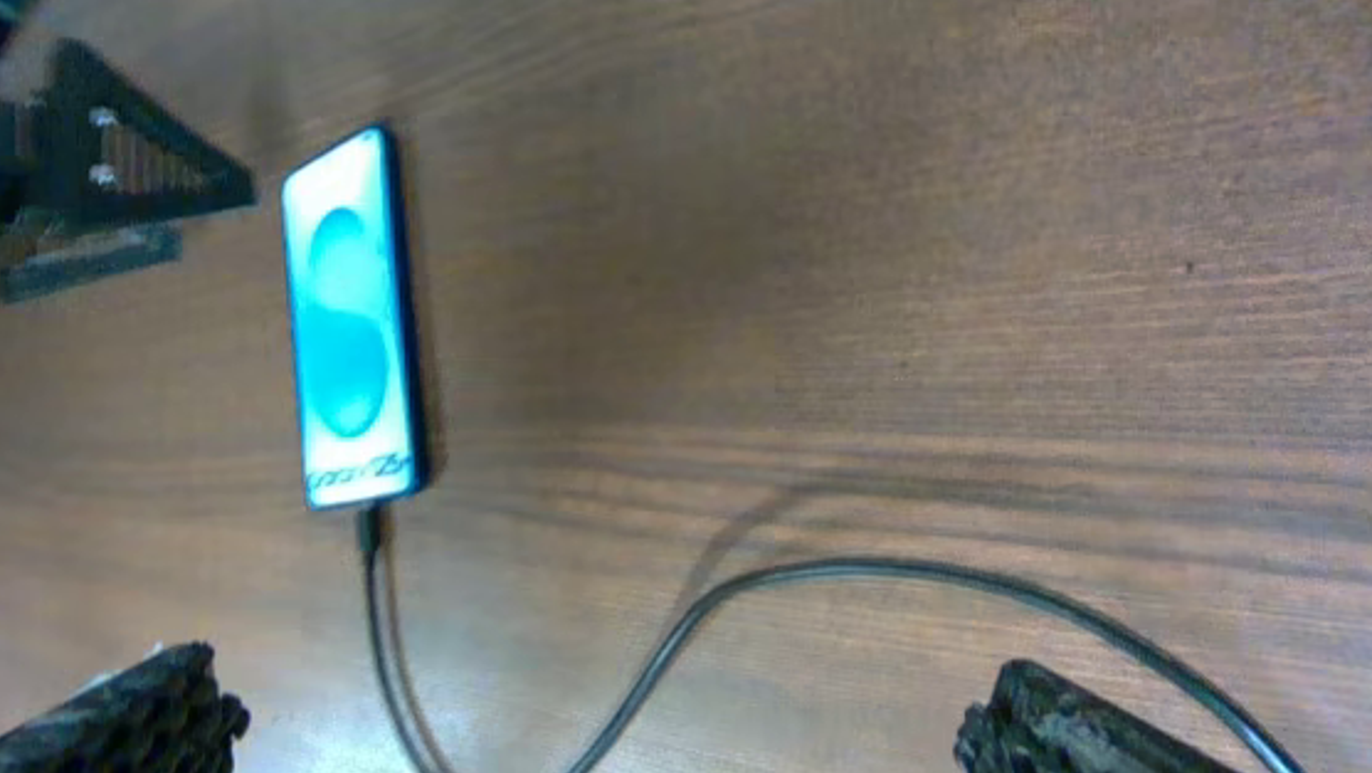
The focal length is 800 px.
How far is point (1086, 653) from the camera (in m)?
0.198
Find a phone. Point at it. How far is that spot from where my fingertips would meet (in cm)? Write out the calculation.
Where the fingertips would meet: at (608, 695), depth: about 9.5 cm
Phone: at (361, 416), depth: about 34.1 cm
Forward = object depth - fingertip depth = 34.1 - 9.5 = 24.6 cm
Right of the fingertips: about -10.6 cm
Down from the fingertips: about -2.8 cm
Straight-line distance = sqrt(forward^2 + right^2 + down^2) = sqrt(24.6^2 + (-10.6)^2 + (-2.8)^2) = 26.9 cm
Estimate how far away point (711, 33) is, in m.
0.263
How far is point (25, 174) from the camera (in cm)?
27.6
